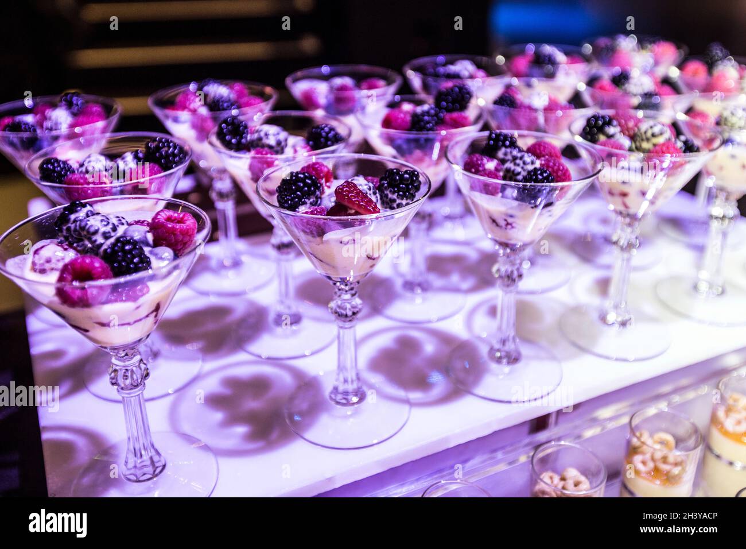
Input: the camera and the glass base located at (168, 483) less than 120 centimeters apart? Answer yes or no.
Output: Yes.
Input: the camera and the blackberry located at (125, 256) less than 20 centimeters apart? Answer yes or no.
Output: No.
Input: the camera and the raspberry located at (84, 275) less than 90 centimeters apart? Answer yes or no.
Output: Yes.
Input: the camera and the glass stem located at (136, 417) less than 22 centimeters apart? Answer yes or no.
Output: No.
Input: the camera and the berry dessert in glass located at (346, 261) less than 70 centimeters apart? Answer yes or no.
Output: Yes.
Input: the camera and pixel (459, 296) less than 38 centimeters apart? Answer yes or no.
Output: No.
